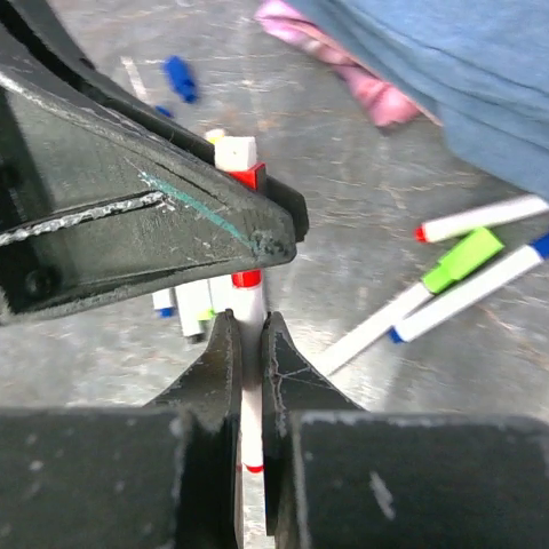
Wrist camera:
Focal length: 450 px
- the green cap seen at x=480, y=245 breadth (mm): 13
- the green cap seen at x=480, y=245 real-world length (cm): 3.5
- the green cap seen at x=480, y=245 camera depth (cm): 19.1
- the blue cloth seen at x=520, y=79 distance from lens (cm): 17.1
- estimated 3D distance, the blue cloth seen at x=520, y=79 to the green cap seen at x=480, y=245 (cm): 6.6
